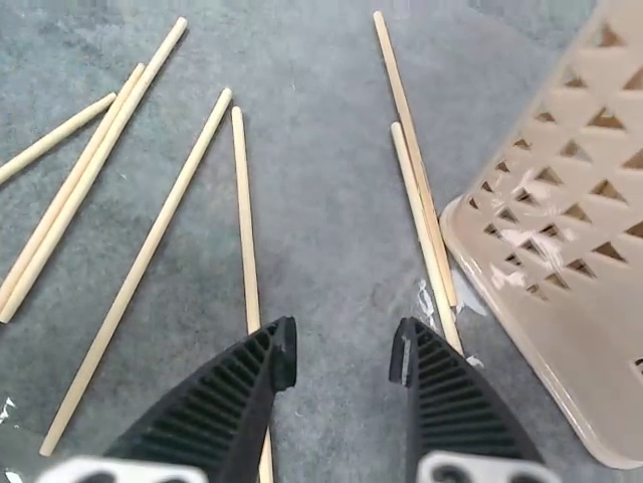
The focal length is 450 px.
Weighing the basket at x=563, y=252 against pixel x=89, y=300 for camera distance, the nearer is the basket at x=563, y=252.
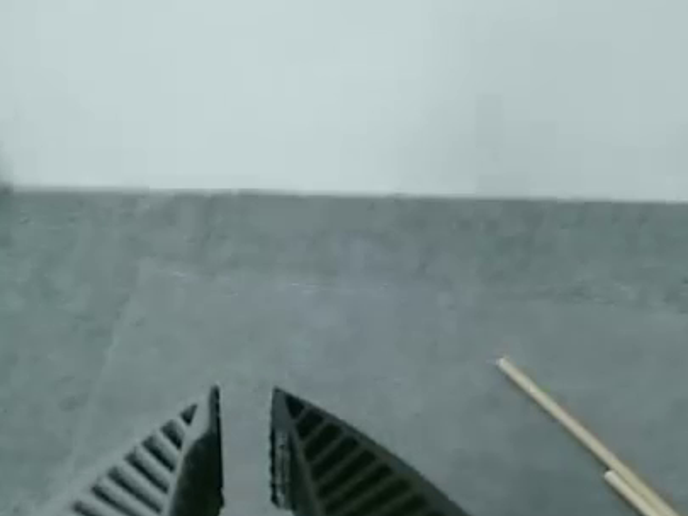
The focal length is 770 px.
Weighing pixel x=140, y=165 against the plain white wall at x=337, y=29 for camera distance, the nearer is the plain white wall at x=337, y=29.
